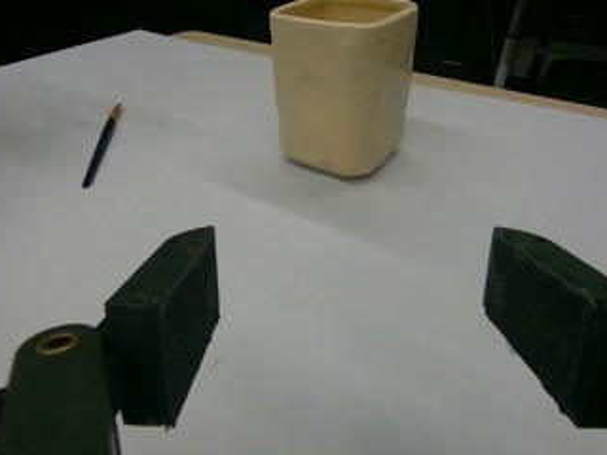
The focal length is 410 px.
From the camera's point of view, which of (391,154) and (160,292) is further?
(391,154)

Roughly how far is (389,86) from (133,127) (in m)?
0.247

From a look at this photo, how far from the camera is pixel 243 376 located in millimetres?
191

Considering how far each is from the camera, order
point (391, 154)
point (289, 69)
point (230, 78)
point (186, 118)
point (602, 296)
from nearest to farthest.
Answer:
point (602, 296), point (289, 69), point (391, 154), point (186, 118), point (230, 78)

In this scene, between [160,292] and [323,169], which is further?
[323,169]

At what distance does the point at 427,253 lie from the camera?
0.249 metres

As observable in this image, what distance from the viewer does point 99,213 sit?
29.1 cm

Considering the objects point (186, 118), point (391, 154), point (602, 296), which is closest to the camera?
point (602, 296)

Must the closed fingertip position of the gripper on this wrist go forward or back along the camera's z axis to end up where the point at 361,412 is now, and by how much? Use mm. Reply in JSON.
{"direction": "forward", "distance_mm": 63}

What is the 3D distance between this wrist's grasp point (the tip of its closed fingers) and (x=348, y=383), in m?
0.098

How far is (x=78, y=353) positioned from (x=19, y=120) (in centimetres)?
44.7

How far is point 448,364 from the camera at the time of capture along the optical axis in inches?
7.50

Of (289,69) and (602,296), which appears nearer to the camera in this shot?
(602,296)

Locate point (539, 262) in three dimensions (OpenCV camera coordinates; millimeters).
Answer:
(47, 7, 80)

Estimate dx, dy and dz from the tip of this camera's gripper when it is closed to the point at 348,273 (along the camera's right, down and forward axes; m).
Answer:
(0.014, 0.020, 0.126)

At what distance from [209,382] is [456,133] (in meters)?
0.295

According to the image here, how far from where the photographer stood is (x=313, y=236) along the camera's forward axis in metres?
0.265

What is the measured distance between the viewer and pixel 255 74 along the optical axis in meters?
0.495

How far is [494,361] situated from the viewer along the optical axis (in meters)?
0.191

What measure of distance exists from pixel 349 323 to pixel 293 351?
33 millimetres

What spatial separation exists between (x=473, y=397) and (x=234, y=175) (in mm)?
225

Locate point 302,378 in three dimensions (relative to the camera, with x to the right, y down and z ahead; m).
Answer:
(0.000, 0.069, 0.189)

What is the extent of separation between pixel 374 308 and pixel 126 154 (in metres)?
0.255

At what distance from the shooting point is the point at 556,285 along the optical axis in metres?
0.074

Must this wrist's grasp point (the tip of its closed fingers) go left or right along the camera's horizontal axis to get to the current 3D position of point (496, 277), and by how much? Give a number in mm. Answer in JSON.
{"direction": "right", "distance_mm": 32}

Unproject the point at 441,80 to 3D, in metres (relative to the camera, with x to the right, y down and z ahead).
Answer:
(0.177, -0.189, 0.524)

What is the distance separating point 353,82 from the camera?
0.841ft
